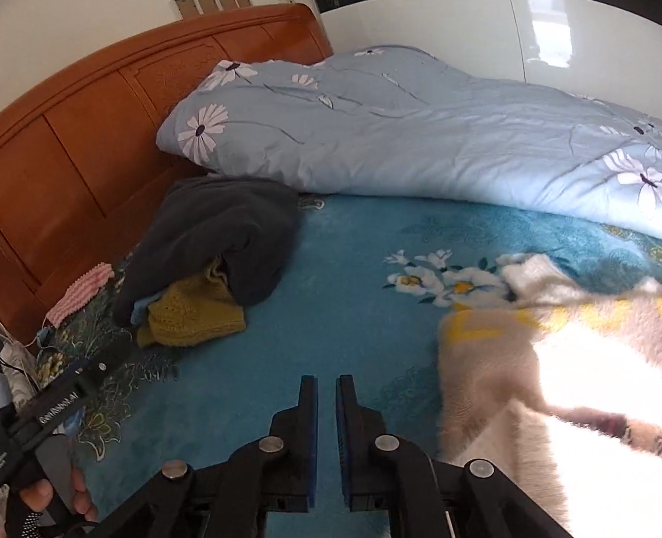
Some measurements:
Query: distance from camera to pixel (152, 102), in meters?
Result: Somewhere near 0.705 m.
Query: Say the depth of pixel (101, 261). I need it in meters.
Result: About 0.677 m from the camera.
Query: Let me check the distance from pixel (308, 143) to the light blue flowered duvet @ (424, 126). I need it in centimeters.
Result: roughly 25.6 cm
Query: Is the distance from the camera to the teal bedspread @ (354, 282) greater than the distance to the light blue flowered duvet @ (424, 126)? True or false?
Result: false
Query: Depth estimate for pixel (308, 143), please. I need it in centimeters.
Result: That's 63.2 cm.
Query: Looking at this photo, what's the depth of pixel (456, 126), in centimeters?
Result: Depth: 57.5 cm.
